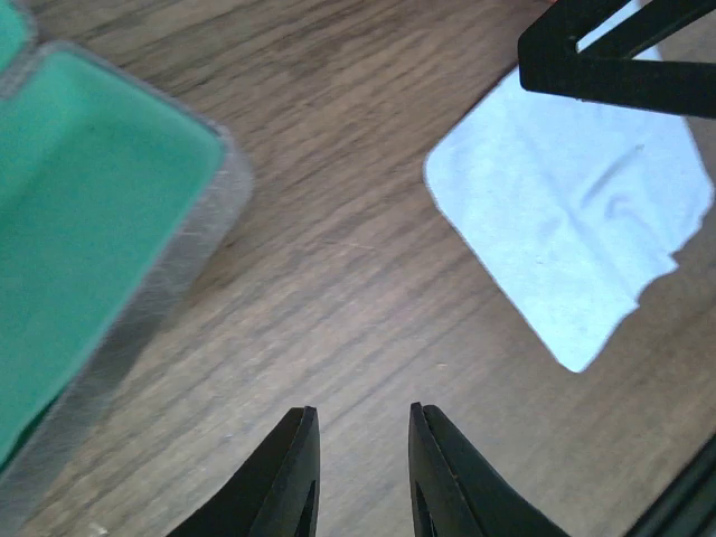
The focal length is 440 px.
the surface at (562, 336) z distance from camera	20.8cm
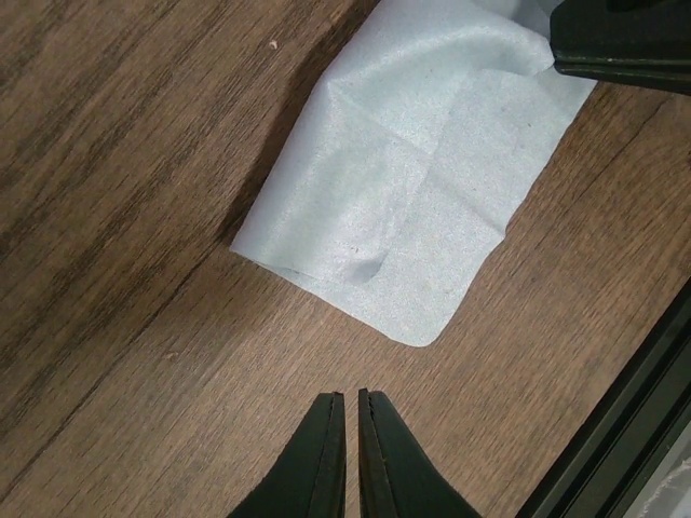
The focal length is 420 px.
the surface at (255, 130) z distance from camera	11.7cm
